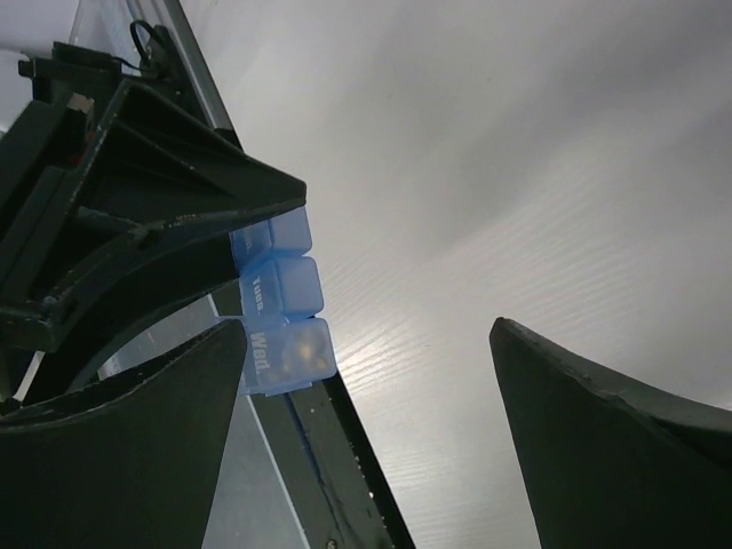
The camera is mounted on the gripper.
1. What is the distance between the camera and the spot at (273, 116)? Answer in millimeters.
404 mm
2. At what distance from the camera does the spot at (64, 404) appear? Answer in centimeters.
7.9 cm
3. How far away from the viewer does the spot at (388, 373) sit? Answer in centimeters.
35.5 cm
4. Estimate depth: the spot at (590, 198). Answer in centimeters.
24.2 cm
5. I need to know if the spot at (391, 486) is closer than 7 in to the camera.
no
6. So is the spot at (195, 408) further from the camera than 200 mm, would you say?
no
